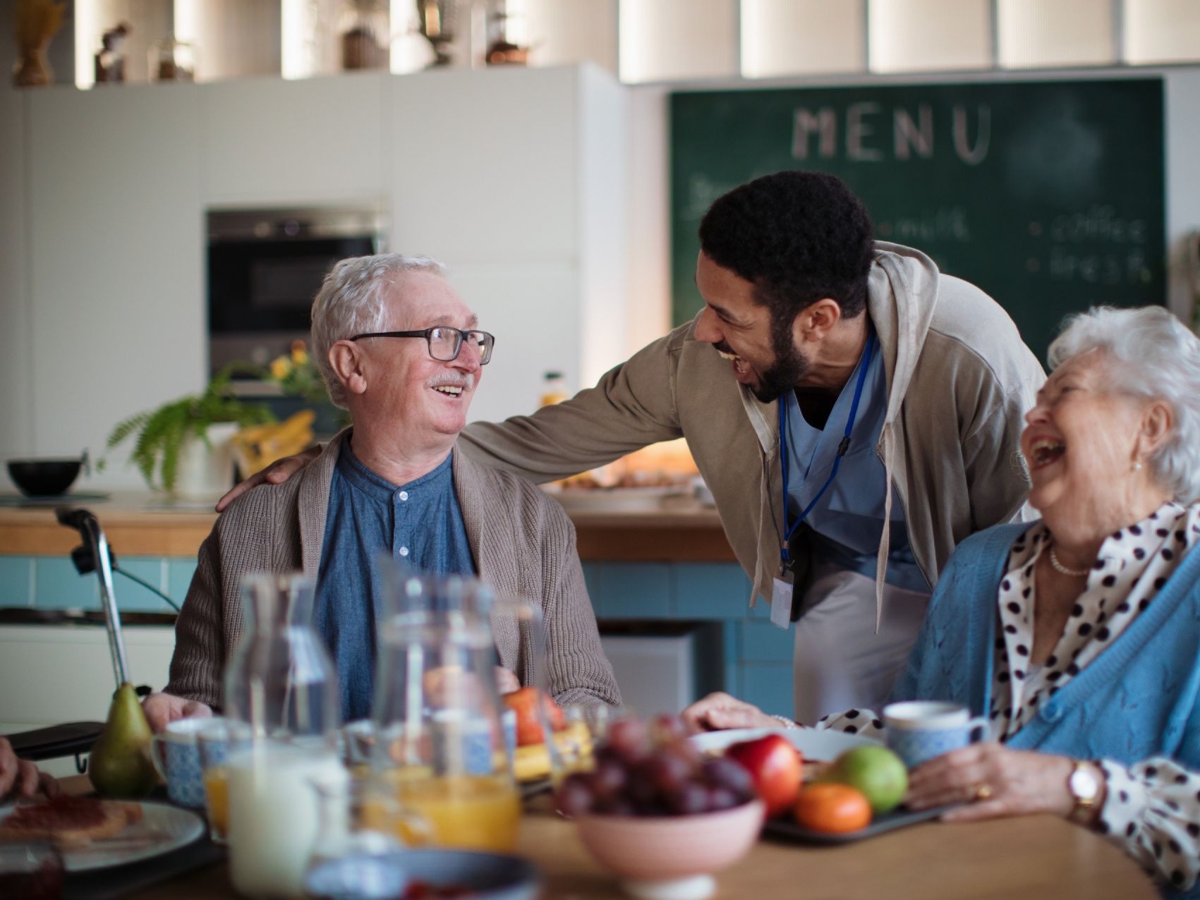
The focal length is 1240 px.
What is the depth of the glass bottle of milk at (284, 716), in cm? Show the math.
Edges: (280, 573), (290, 896)
Actual size ≈ 26.3 cm
Size in the image = √((290 - 280)² + (896 - 573)²) = 323 px
Distance from the camera = focal length · actual size / size in the image = 1240 · 26.3 / 323 = 101.0 cm
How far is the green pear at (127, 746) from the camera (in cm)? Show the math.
Edges: (121, 684), (137, 797)
Actual size ≈ 11.9 cm
Size in the image = √((137 - 121)² + (797 - 684)²) = 114 px
Distance from the camera = focal length · actual size / size in the image = 1240 · 11.9 / 114 = 129.4 cm
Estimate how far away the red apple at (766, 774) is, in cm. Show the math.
Edges: (736, 742), (783, 811)
Actual size ≈ 7.6 cm
Size in the image = √((783 - 736)² + (811 - 742)²) = 83 px
Distance from the camera = focal length · actual size / size in the image = 1240 · 7.6 / 83 = 113.5 cm
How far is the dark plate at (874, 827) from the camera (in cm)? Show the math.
Edges: (763, 829), (936, 819)
Actual size ≈ 15.6 cm
Size in the image = √((936 - 763)² + (829 - 819)²) = 173 px
Distance from the camera = focal length · actual size / size in the image = 1240 · 15.6 / 173 = 111.8 cm
